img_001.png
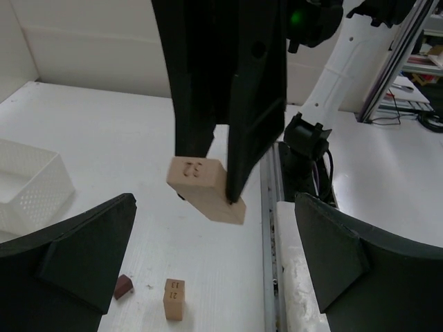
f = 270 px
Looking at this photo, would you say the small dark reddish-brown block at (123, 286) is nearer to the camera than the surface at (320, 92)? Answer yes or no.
yes
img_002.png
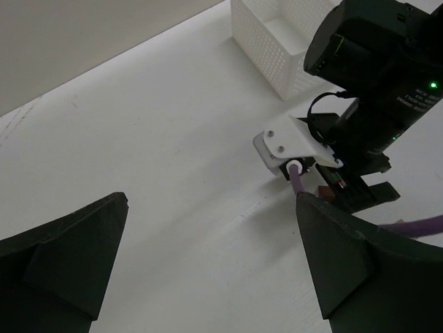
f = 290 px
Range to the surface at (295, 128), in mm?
271 mm
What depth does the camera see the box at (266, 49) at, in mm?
465 mm
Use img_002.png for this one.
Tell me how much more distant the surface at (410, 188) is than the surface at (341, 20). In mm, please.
180 mm
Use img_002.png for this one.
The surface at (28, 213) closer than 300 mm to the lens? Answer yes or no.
no
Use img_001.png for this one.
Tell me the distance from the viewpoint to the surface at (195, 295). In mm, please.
421 mm
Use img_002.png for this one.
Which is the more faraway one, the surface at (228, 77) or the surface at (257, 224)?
the surface at (228, 77)
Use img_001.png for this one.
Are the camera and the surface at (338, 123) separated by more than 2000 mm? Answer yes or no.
no
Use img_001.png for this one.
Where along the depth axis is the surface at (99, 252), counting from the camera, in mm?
110 mm
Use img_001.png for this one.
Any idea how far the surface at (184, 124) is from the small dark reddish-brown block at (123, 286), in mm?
341 mm
